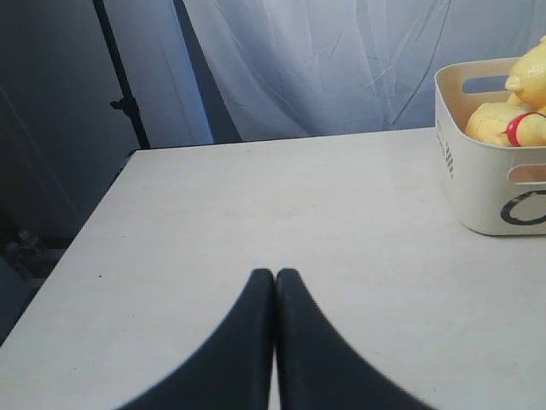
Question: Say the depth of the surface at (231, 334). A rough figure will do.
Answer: 8 cm

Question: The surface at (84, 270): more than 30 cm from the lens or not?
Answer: yes

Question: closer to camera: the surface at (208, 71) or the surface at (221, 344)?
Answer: the surface at (221, 344)

